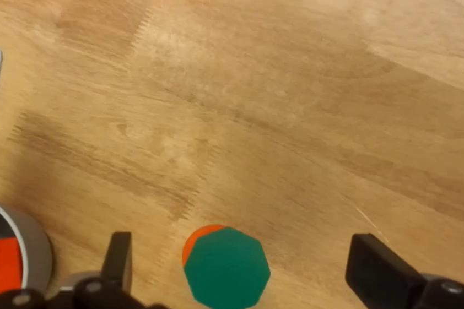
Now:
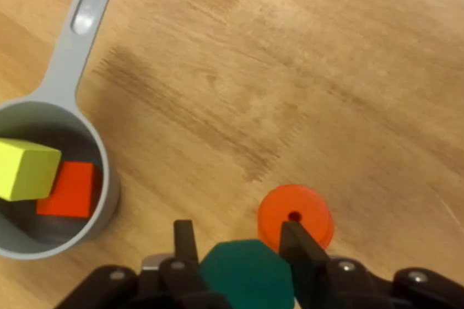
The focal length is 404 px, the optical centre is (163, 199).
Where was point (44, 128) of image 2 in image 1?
out of view
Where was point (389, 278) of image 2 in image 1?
[321, 289]
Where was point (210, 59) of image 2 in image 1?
[117, 108]
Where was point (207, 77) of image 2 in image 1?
[118, 127]
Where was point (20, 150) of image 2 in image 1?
out of view
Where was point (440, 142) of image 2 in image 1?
[345, 151]
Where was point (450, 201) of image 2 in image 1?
[364, 205]
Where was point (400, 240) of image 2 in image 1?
[325, 251]
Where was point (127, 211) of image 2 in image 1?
[64, 271]
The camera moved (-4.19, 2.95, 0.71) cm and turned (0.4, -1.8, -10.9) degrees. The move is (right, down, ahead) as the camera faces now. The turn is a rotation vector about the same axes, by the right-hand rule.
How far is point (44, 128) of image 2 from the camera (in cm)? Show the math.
Same point in image 1: out of view, so can't triangulate
Depth by eye ≈ 24.7 cm
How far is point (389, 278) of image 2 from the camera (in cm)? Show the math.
Same point in image 1: (321, 289)
Lens distortion: small
With the camera's turn undone = (321, 289) rotated by (-0.4, 1.8, 10.9) degrees = (316, 323)
Disparity in x = 316 − 389 = -73 px
Pixels from centre = 316 − 163 = 153 px
Depth = (focal length × move right − pixels from centre × move ahead) ÷ disparity = (404 × (-4.19) − 153 × 0.71) ÷ (-73) = (-1692.76 − 108.63) ÷ (-73) = -1801.39 ÷ (-73) = 24.7 cm
